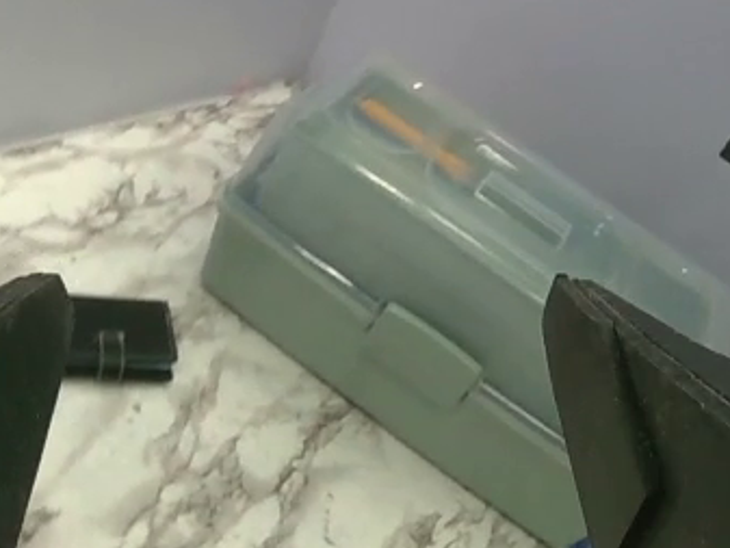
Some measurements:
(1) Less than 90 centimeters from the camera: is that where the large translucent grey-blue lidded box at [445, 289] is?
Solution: Yes.
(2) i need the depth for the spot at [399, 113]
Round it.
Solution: 80 centimeters.
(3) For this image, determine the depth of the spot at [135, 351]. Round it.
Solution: 67 centimeters.
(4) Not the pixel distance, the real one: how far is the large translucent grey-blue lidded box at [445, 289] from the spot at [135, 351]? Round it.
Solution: 25 centimeters.
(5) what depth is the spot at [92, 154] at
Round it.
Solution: 82 centimeters.
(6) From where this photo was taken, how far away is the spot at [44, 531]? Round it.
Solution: 57 centimeters.
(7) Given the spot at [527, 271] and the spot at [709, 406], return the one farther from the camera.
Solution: The spot at [527, 271].
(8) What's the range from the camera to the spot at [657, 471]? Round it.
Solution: 11 centimeters.
